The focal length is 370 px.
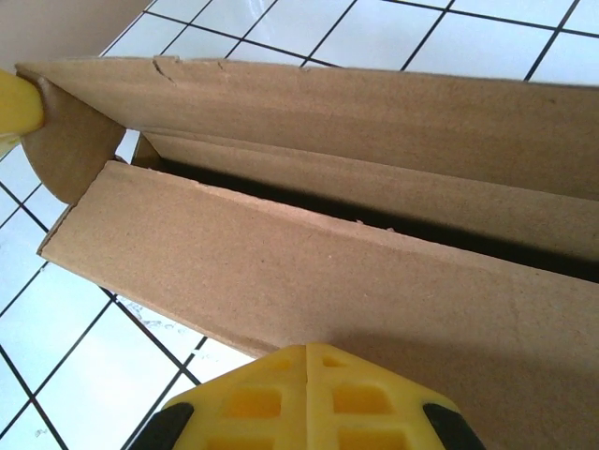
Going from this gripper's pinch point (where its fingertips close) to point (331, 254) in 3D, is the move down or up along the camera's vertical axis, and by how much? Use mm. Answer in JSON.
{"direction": "up", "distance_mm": 27}

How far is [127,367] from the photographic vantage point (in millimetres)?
291

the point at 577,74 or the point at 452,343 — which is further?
the point at 577,74

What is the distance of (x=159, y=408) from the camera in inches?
10.60

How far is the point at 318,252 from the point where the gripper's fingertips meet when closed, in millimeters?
30

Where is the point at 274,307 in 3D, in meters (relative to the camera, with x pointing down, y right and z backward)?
(0.022, -0.007, -0.103)

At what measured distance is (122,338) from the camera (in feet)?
0.997

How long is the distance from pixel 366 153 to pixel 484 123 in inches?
1.31

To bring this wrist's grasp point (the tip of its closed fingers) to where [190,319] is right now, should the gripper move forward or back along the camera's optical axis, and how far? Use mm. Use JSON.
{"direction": "forward", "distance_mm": 18}

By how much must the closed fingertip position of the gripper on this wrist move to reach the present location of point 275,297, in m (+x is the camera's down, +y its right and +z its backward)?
(-0.015, -0.009, -0.010)

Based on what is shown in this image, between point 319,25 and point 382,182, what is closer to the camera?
point 382,182

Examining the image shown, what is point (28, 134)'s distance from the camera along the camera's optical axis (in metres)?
0.129

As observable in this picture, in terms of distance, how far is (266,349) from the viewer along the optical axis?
0.328ft

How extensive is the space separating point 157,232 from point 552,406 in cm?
12.0

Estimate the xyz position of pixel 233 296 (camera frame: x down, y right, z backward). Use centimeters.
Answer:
(2.0, -1.9, -10.8)

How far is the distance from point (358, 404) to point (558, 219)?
6.5cm

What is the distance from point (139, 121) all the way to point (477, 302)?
0.128 metres

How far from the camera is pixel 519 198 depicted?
0.290 feet

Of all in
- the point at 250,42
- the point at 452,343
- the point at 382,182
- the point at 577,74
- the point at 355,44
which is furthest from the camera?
the point at 250,42

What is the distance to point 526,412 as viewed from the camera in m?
0.076

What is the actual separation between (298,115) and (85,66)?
6.9 centimetres

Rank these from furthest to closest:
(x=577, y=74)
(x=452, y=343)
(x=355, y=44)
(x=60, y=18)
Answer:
(x=60, y=18) > (x=355, y=44) > (x=577, y=74) > (x=452, y=343)

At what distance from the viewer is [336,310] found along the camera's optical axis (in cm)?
9.7

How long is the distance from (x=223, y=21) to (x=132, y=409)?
0.435m

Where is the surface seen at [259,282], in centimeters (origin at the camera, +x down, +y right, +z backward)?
(1.5, -1.1, -10.6)

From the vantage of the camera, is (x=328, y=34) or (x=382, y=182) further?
(x=328, y=34)

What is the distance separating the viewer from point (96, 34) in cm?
53.2
